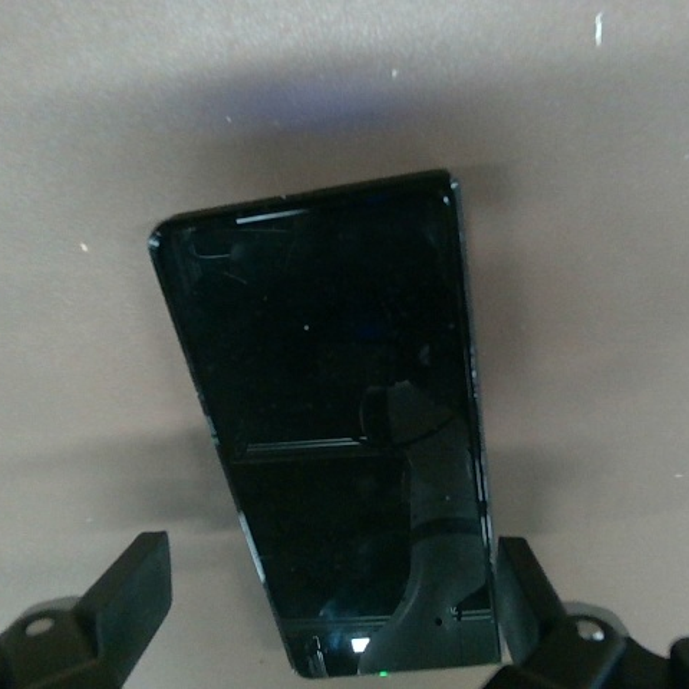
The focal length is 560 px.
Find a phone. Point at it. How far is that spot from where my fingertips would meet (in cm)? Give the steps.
Where the fingertips would meet: at (338, 549), depth ≈ 16.4 cm
Phone: at (329, 416), depth ≈ 13.9 cm
Ahead = object depth - fingertip depth = 13.9 - 16.4 = -2.5 cm
Right of the fingertips ≈ -0.1 cm
Down from the fingertips ≈ -4.2 cm
Distance = √(ahead² + right² + down²) = √((-2.5)² + (-0.1)² + (-4.2)²) = 4.9 cm
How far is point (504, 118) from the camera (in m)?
0.123
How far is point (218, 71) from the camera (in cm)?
11.9
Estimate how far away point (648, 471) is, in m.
0.166
